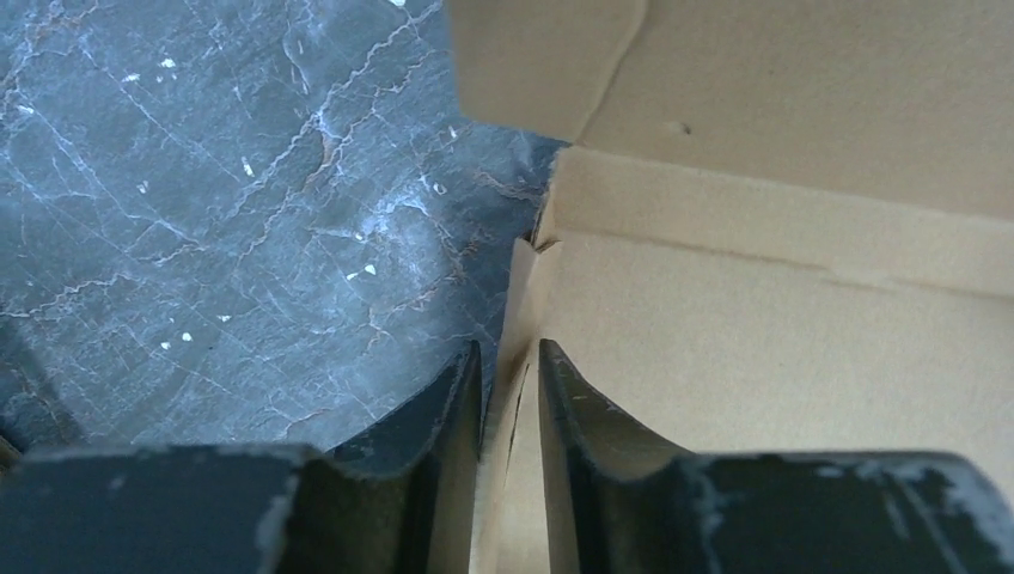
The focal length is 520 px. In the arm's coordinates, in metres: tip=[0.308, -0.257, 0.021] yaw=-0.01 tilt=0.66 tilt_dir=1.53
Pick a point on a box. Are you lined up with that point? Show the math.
Box: at (762, 266)
Spot straight below the gripper: (508, 347)
Error right in the picture ≈ 0.076 m
Error up in the picture ≈ 0.023 m
Picture right, in the arm's axes = (cos(yaw), sin(yaw)) = (cos(-0.01), sin(-0.01)) = (1.000, -0.010)
Picture up, in the arm's axes = (-sin(yaw), cos(yaw)) = (0.010, 1.000)
Move = error right × picture right + error up × picture up = 0.076 × (1.000, -0.010) + 0.023 × (0.010, 1.000) = (0.076, 0.022) m
New position = tip + move = (0.308, -0.257) + (0.076, 0.022) = (0.384, -0.235) m
Distance to move = √(0.076² + 0.022²) = 0.079 m
Lined up (within 0.02 m)? 0.079 ≥ 0.02, so no
